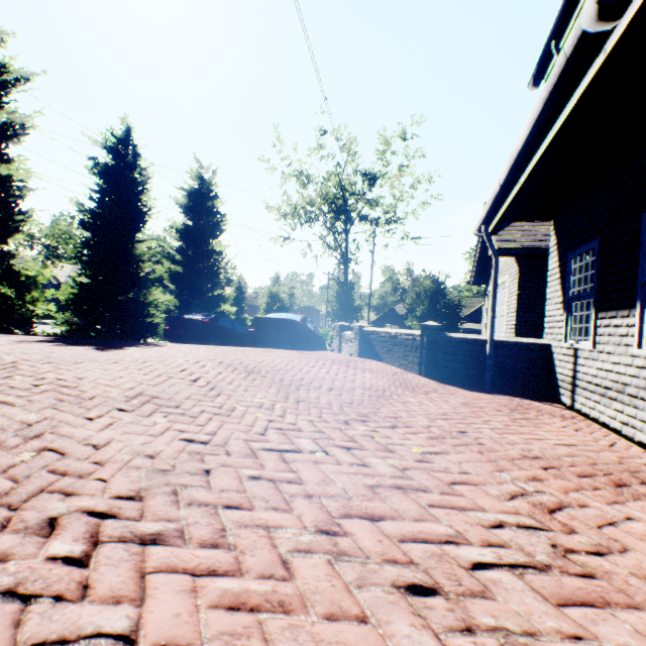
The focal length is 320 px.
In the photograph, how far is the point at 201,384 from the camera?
438 centimetres

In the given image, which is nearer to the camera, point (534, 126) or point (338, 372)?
point (534, 126)

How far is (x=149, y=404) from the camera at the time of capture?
340cm

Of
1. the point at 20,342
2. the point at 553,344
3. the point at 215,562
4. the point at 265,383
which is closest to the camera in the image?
the point at 215,562

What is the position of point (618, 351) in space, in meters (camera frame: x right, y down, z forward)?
(3.72, 0.36, 4.07)

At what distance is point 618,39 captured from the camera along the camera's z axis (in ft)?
7.63

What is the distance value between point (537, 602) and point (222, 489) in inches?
65.7

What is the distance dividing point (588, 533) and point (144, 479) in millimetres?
2689

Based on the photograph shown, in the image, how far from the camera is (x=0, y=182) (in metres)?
10.2

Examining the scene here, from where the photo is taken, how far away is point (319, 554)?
1.53m

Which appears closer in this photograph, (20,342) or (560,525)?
(560,525)

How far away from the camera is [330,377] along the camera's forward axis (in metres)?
5.73

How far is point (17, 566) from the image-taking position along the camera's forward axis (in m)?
1.32

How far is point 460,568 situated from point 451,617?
30 cm

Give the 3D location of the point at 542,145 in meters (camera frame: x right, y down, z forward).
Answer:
(2.57, -2.07, 3.78)

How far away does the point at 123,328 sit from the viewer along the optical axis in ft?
50.7

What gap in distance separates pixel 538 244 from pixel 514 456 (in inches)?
301

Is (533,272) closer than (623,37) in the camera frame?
No

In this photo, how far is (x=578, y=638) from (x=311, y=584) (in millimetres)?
1024

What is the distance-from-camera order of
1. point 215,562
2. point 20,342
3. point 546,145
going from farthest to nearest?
point 20,342 → point 546,145 → point 215,562

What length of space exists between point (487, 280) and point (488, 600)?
44.9 feet

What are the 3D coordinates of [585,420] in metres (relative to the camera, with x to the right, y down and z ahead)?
(3.76, 1.39, 4.62)

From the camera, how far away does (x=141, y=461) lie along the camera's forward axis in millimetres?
2256
